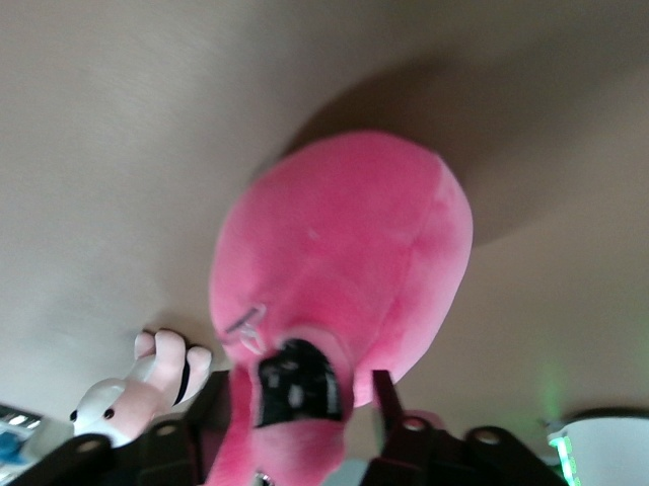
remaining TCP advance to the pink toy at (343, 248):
1.4 centimeters
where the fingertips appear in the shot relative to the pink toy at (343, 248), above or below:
below
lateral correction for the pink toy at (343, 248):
1.8 centimeters right
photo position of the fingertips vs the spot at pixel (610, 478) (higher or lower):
higher
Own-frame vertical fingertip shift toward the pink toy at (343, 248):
up
